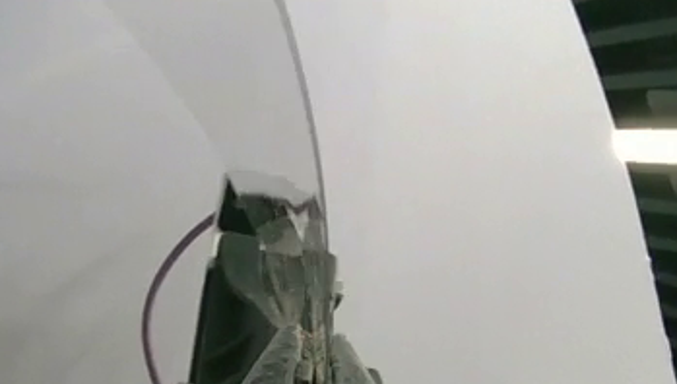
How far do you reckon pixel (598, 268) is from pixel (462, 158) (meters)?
The distance is about 0.195 m.
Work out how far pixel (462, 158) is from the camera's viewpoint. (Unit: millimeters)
About 824 mm.
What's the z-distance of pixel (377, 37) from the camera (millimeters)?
Roughly 790 mm.
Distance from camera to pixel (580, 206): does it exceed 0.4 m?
yes
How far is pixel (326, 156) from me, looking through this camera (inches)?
I'd say 31.1 in.
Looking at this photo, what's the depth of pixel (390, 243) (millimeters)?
Somewhere near 815 mm.
